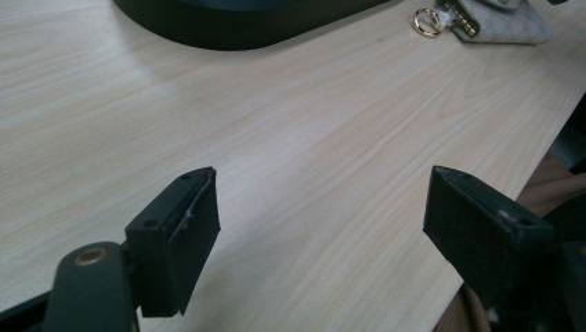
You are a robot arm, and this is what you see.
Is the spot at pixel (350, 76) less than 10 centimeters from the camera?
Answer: Nope.
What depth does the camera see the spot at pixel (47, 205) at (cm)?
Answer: 12.6 centimeters.
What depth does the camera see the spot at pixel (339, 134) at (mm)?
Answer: 184 millimeters.
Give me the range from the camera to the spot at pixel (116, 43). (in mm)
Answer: 178 millimeters.
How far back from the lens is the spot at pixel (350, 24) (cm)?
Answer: 24.6 centimeters.
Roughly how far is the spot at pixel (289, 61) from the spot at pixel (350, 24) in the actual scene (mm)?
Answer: 78 millimeters.
